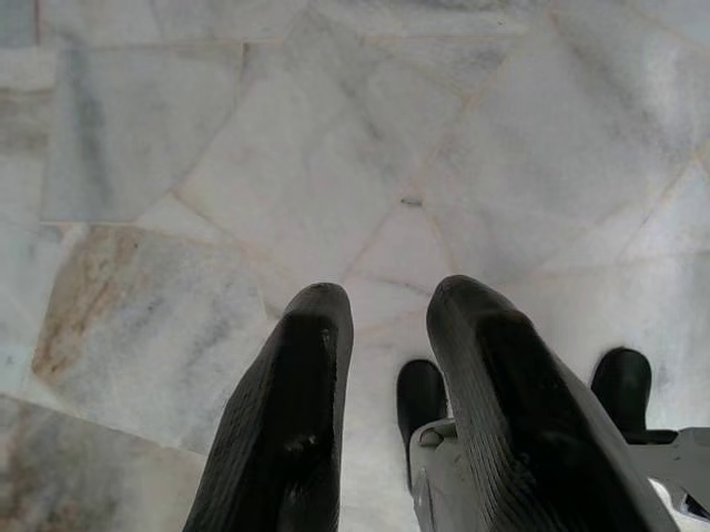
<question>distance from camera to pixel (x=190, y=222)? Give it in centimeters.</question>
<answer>74.0 centimeters</answer>
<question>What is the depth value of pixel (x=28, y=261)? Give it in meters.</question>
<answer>0.774 meters</answer>
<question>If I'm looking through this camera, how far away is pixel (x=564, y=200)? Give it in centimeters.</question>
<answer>67.1 centimeters</answer>
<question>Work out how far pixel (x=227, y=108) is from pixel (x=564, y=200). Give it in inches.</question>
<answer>22.2 inches</answer>
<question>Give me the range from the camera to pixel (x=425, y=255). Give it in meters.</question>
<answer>0.686 meters</answer>
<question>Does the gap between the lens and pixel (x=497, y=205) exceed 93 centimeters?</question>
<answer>no</answer>
